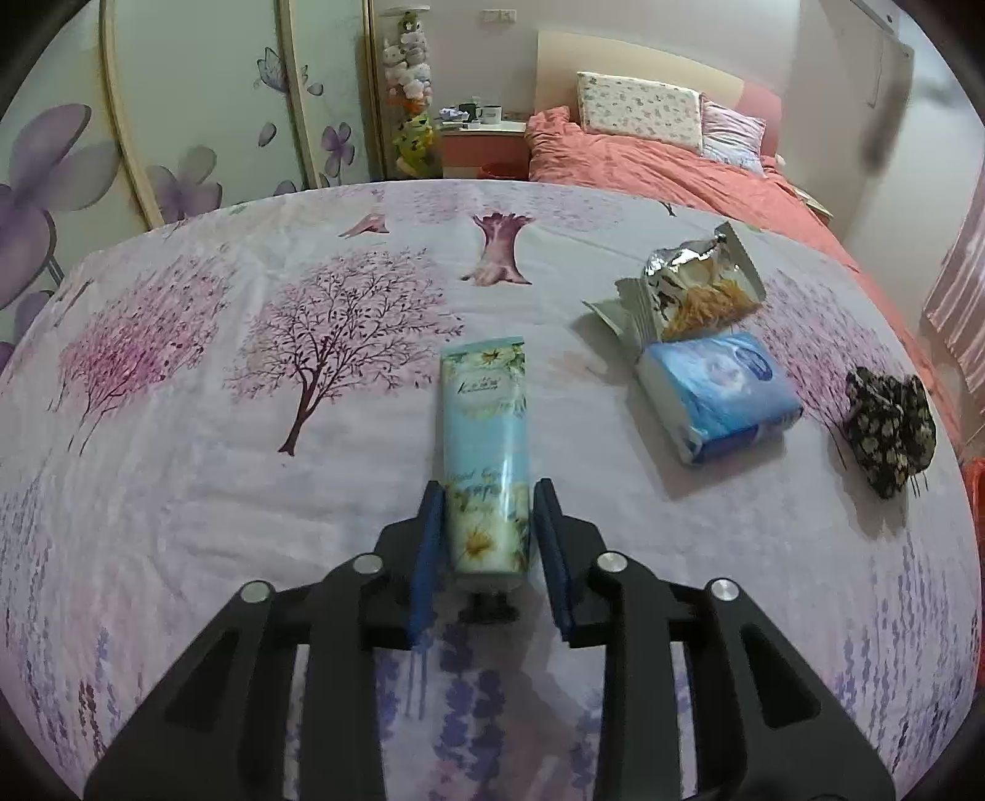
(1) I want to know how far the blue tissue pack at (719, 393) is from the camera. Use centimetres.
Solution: Approximately 13.5 centimetres.
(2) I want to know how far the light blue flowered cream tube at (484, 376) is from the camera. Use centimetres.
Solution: Approximately 14.4 centimetres.
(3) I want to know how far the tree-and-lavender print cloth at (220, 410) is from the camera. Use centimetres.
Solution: Approximately 15.2 centimetres.
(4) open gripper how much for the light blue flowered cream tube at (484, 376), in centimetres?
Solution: I'd estimate 2.7 centimetres.
